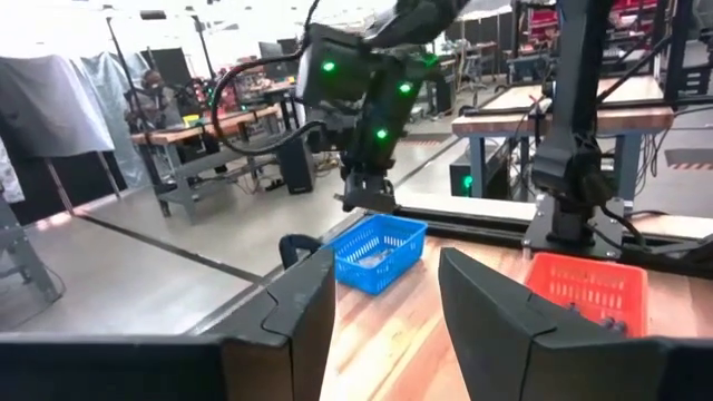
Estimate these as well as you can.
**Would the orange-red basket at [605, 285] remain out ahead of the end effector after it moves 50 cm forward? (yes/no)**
No

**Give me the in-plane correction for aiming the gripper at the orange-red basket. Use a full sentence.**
Depth aside, aligning with the orange-red basket needs a move of 28.2 cm right and 18.2 cm down.

